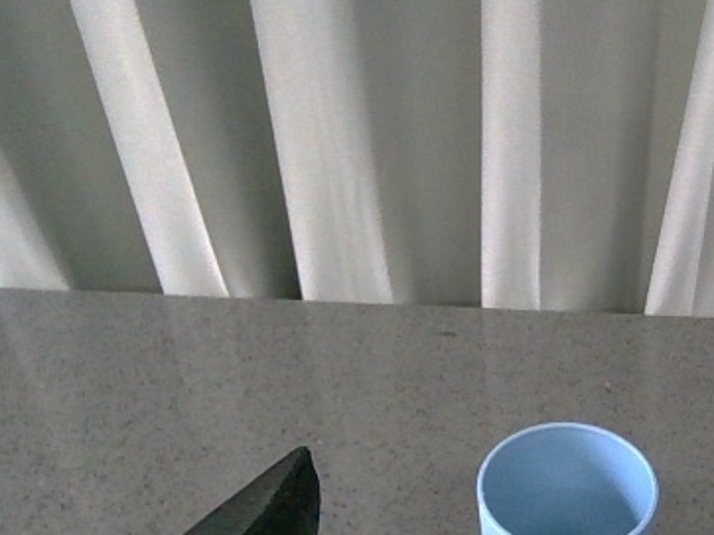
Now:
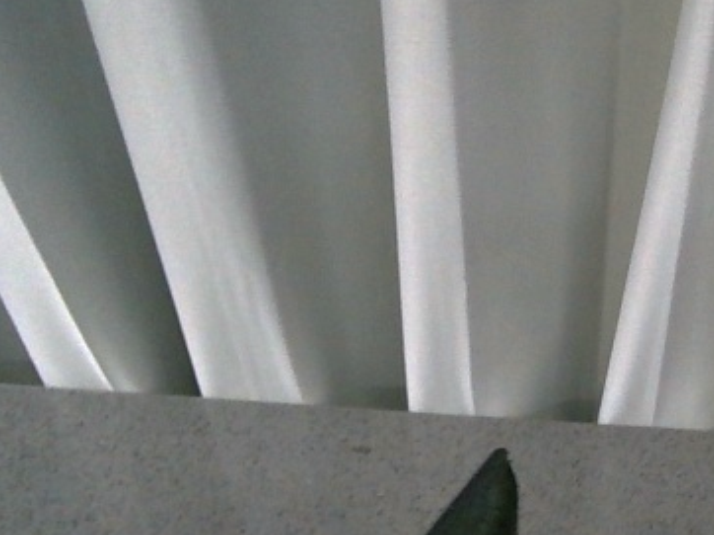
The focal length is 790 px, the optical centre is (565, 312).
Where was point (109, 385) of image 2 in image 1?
[226, 289]
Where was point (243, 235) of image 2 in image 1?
[357, 145]
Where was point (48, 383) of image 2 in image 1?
[171, 290]
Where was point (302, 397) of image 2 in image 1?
[392, 295]
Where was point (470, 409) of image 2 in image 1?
[536, 304]
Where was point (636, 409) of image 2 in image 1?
[677, 299]
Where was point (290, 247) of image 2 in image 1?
[392, 159]
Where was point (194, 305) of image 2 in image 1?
[308, 211]
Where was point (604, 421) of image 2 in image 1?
[650, 312]
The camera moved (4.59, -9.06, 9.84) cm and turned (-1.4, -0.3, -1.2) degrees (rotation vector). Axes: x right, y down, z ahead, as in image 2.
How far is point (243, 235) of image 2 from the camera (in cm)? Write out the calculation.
Same point in image 1: (357, 145)
Lens distortion: small
Corrected for the turn = (357, 145) rotated by (1.4, 0.3, 1.2) degrees = (364, 121)
Shift in x = 364 − 243 = 121 px
Pixels from centre = 364 − 565 = -201 px
Depth = (focal length × move right − pixels from centre × move ahead) ÷ shift = (790 × 4.59 − (-201) × 9.84) ÷ 121 = (3626.1 − (-1977.84)) ÷ 121 = 5603.94 ÷ 121 = 46.3 cm
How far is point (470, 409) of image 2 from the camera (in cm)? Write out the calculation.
Same point in image 1: (536, 304)
Lens distortion: small
Corrected for the turn = (536, 304) rotated by (1.4, 0.3, 1.2) degrees = (541, 284)
Shift in y = 284 − 409 = -125 px
Pixels from centre = 284 − 312 = -28 px
Depth = (focal length × move down − pixels from centre × move ahead) ÷ shift = (790 × (-9.06) − (-28) × 9.84) ÷ (-125) = (-7157.4 − (-275.52)) ÷ (-125) = -6881.88 ÷ (-125) = 55.1 cm
